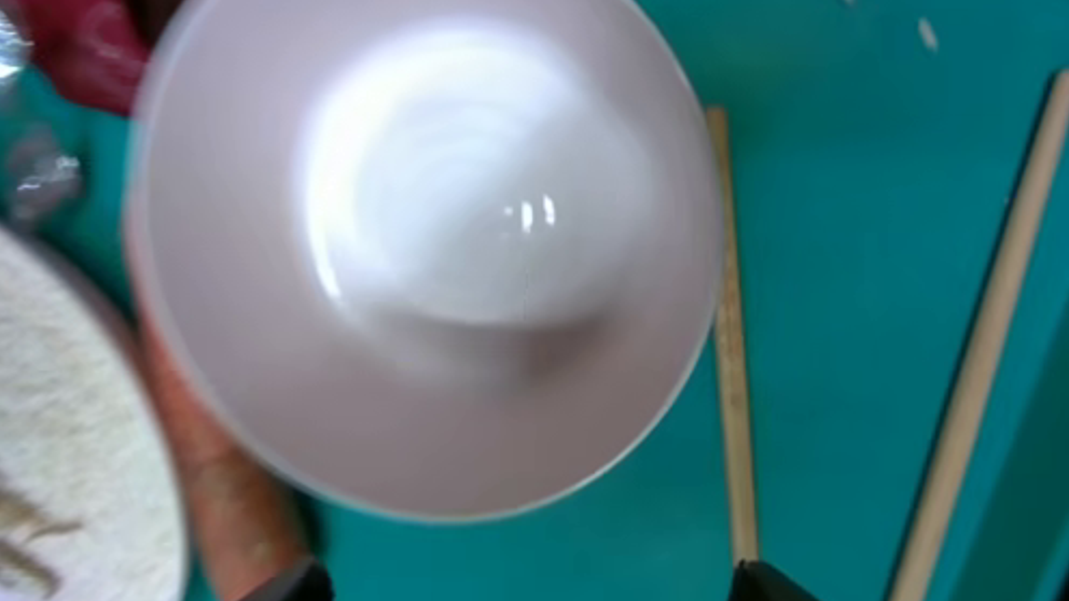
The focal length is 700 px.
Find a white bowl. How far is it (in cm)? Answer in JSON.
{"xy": [427, 201], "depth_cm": 17.9}
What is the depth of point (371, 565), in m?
0.222
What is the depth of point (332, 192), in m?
0.177
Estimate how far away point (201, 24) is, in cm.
14.5
